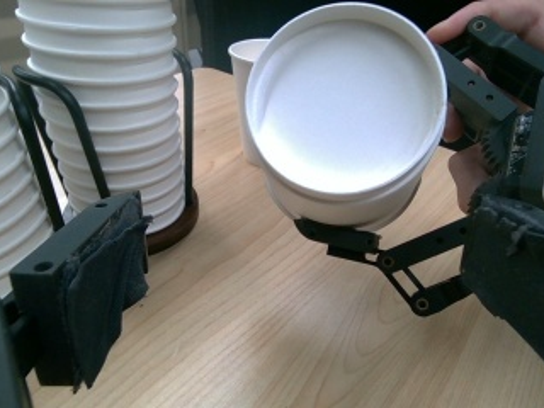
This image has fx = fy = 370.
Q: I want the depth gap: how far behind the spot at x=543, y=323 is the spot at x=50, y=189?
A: 13.3 cm
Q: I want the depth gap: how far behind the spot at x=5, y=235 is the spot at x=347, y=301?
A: 6.2 cm
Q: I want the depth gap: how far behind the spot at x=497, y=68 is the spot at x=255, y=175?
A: 20.1 cm
